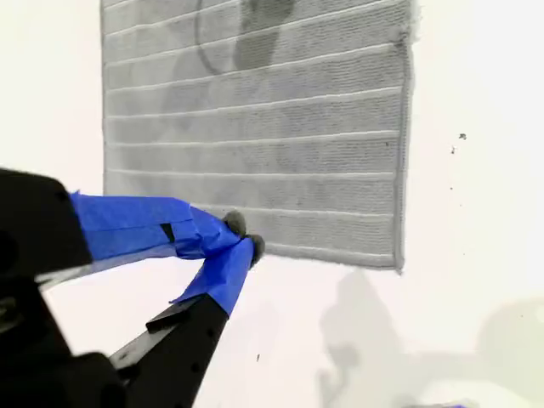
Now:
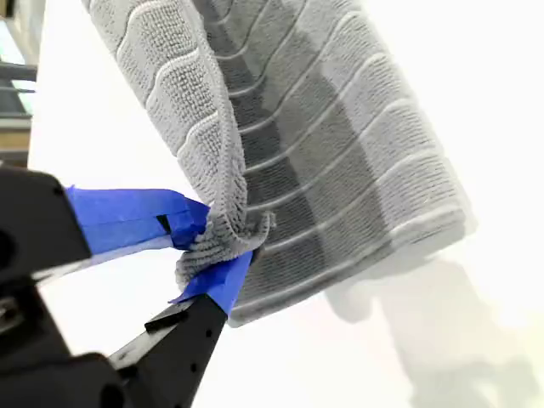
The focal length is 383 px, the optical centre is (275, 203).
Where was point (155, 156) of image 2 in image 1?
[96, 87]
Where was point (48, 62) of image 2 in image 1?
out of view
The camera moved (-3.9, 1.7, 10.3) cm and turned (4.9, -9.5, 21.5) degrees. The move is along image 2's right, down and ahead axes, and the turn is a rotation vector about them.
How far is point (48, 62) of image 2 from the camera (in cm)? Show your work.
Match in image 1: out of view, so can't triangulate
Estimated depth: about 42.6 cm
